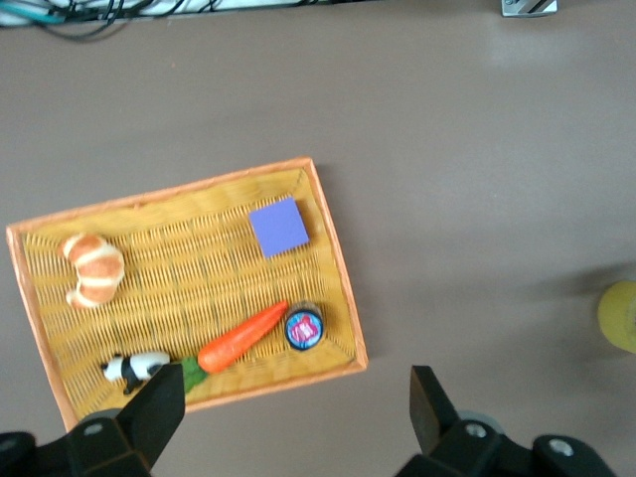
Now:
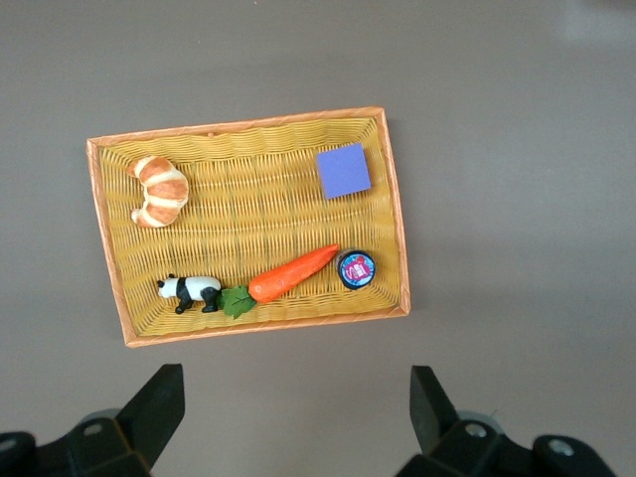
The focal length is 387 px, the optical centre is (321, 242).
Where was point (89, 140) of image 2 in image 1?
[10, 228]
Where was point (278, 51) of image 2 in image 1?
[202, 110]
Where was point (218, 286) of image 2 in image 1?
[166, 360]
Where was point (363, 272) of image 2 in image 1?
[310, 332]
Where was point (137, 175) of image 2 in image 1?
[67, 256]
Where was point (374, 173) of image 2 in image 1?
[311, 224]
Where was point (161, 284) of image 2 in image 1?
[104, 367]
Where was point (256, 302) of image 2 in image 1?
[208, 373]
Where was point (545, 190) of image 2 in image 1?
[495, 215]
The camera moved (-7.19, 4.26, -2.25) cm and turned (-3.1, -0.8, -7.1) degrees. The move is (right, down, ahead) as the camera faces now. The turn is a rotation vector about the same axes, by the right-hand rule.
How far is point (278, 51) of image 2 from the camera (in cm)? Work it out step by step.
Match in image 1: (202, 110)
Lens distortion: small
With the camera's turn undone = (202, 110) rotated by (3.1, 0.8, 7.1) degrees = (224, 73)
Disparity in x = 224 − 278 = -54 px
Pixels from centre = 224 − 321 = -97 px
Depth = (focal length × move right − pixels from centre × move ahead) / disparity = (387 × (-7.19) − (-97) × (-2.25)) / (-54) = (-2782.53 − 218.25) / (-54) = -3000.78 / (-54) = 55.6 cm
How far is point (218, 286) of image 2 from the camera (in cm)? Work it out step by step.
Match in image 1: (166, 360)
Lens distortion: small
With the camera's turn undone = (166, 360) rotated by (3.1, 0.8, 7.1) degrees = (162, 318)
Disparity in x = 162 − 218 = -56 px
Pixels from centre = 162 − 321 = -159 px
Depth = (focal length × move right − pixels from centre × move ahead) / disparity = (387 × (-7.19) − (-159) × (-2.25)) / (-56) = (-2782.53 − 357.75) / (-56) = -3140.28 / (-56) = 56.1 cm
